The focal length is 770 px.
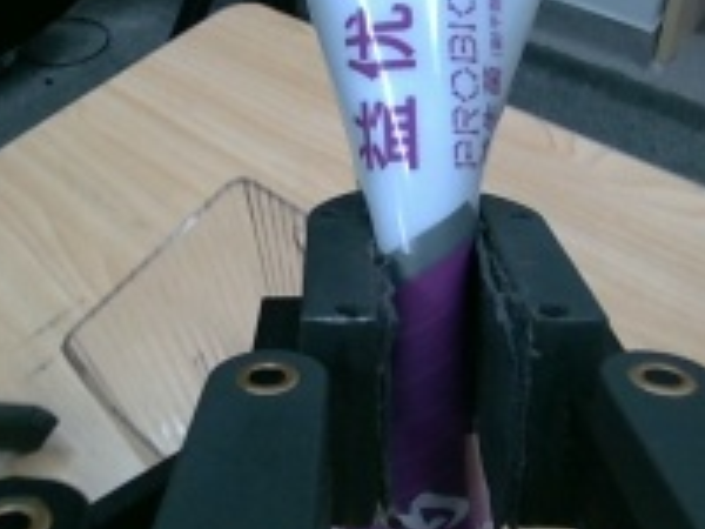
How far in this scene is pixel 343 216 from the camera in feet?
0.316

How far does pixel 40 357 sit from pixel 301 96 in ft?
0.762

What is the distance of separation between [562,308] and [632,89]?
147.1 centimetres

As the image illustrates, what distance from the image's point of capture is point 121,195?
0.455 metres

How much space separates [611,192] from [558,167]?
33 mm

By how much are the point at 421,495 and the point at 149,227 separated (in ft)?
1.197

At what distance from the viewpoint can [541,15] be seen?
5.012 ft

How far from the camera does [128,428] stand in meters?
0.261

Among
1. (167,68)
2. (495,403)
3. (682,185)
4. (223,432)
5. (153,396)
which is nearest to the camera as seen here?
(223,432)

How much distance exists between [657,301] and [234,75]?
31.2 centimetres

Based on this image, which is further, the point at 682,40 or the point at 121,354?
the point at 682,40

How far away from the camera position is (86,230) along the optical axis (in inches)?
17.28

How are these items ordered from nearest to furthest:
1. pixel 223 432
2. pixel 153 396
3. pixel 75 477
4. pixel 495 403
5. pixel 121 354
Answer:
1. pixel 223 432
2. pixel 495 403
3. pixel 121 354
4. pixel 153 396
5. pixel 75 477

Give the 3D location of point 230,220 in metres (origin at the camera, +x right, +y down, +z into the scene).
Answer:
(-0.046, -0.017, 0.290)

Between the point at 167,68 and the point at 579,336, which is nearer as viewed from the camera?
the point at 579,336

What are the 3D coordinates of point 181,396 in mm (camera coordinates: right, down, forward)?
(-70, 54, 317)

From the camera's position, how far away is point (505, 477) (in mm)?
82

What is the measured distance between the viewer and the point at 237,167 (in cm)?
46.0

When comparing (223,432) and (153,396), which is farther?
(153,396)

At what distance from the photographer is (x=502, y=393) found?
0.268 feet

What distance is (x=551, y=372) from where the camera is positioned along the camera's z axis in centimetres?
7.6

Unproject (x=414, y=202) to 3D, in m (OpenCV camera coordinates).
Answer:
(0.007, -0.007, 0.088)
